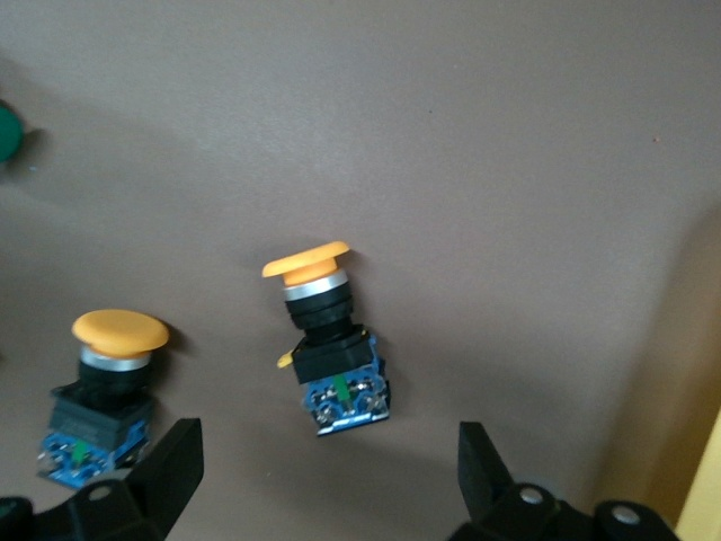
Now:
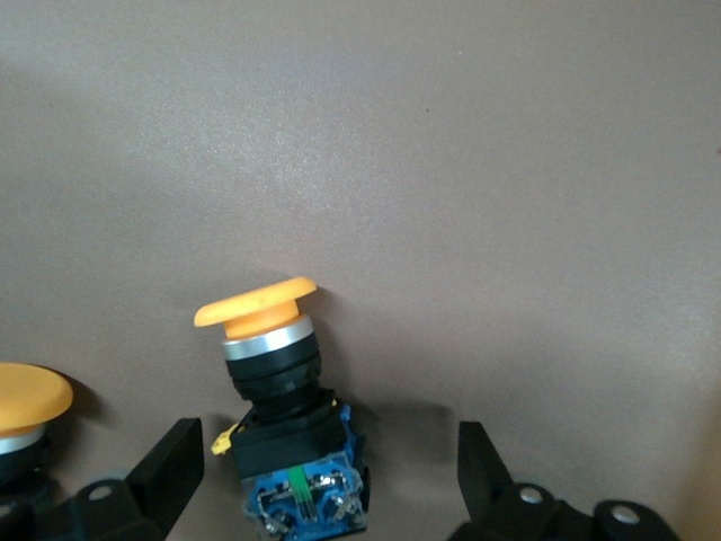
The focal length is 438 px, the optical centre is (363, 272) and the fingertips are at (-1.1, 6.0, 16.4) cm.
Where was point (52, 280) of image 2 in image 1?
[146, 248]
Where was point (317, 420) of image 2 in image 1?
[352, 342]
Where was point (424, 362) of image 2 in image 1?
[430, 304]
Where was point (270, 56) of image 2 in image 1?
[308, 71]
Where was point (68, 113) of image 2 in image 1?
[152, 118]
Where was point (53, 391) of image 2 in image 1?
[156, 329]
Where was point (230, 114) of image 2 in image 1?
[278, 117]
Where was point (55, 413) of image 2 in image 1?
[158, 344]
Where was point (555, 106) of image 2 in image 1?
[530, 106]
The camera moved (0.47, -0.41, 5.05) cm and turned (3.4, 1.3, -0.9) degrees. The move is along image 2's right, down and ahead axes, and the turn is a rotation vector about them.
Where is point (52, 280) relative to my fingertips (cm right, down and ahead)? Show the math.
In image 1: (146, 248)
Lens distortion: small
Without the rotation = (146, 248) rotated by (-3.4, -1.3, 0.9) degrees = (134, 270)
Parallax in x = 134 - 52 = 82 px
Pixels from centre = 134 - 363 = -229 px
Depth = (focal length * move right - pixels from centre * move ahead) / parallax = (438 * 0.47 - (-229) * 5.05) / 82 = (205.86 - (-1156.45)) / 82 = 1362.31 / 82 = 16.6 cm
Right of the camera = (x - centre x) * depth / focal length = (52 - 363) * 16.6 / 438 = -11.8 cm
Down from the camera = (y - centre y) * depth / focal length = (280 - 272) * 16.6 / 438 = 0.3 cm
From the fingertips = (right, down, depth) - fingertips = (-11.8, 0.3, 16.6) - (-1.1, 6.0, 16.4) = (-10.7, -5.7, 0.2) cm
Would the fingertips close on that exact spot? no
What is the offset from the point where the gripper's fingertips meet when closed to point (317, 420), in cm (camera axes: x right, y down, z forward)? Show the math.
In image 1: (352, 342)
Lens distortion: small
Without the rotation = (352, 342) rotated by (-3.4, -1.3, 0.9) degrees = (341, 369)
Parallax in y = 369 - 420 = -51 px
Pixels from centre = 369 - 272 = 97 px
Depth = (focal length * move down - pixels from centre * move ahead) / parallax = (438 * (-0.41) - 97 * 5.05) / (-51) = (-179.58 - 489.85) / (-51) = -669.43 / (-51) = 13.1 cm
Right of the camera = (x - centre x) * depth / focal length = (317 - 363) * 13.1 / 438 = -1.4 cm
Down from the camera = (y - centre y) * depth / focal length = (420 - 272) * 13.1 / 438 = 4.4 cm
From the fingertips = (right, down, depth) - fingertips = (-1.4, 4.4, 13.1) - (-1.1, 6.0, 16.4) = (-0.3, -1.6, -3.3) cm
Would the fingertips close on that exact spot? no
